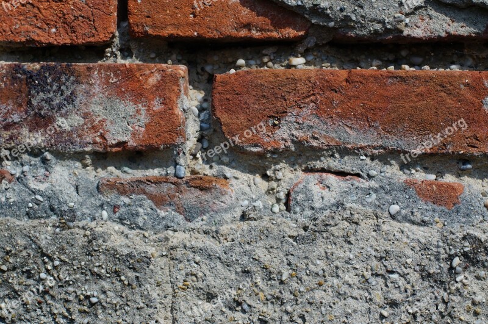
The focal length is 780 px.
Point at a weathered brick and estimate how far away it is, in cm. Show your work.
Pixel: (175, 193)
Edges: (99, 185), (230, 199)
Apparent size = √((230 − 99)² + (199 − 185)²) = 132 px
Real size ≈ 10.5 cm
Distance from the camera = focal length × real size / apparent size = 780 × 10.5 / 132 = 62.0 cm
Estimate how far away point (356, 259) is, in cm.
61.3
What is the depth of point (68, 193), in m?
0.633
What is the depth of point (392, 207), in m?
0.622
